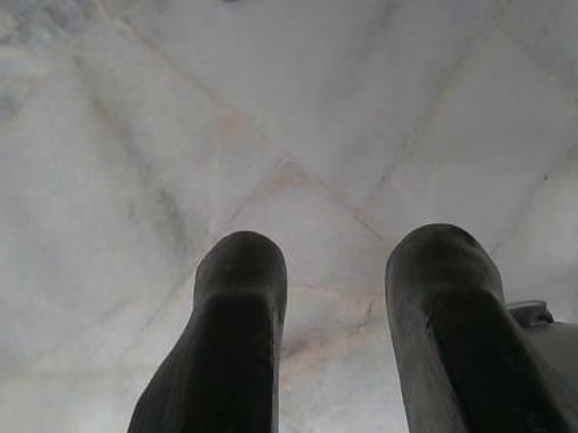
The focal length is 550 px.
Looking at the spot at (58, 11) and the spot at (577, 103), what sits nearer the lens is the spot at (577, 103).
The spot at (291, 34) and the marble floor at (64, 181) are 32.1 cm apart.
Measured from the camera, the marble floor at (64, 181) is 67.8 cm away.
